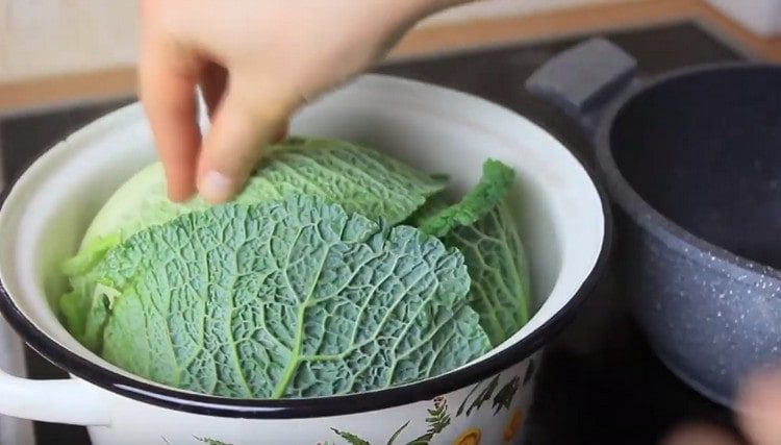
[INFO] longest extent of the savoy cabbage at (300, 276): 0.18 m
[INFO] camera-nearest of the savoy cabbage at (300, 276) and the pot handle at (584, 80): the savoy cabbage
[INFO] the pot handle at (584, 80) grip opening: 0.05 m
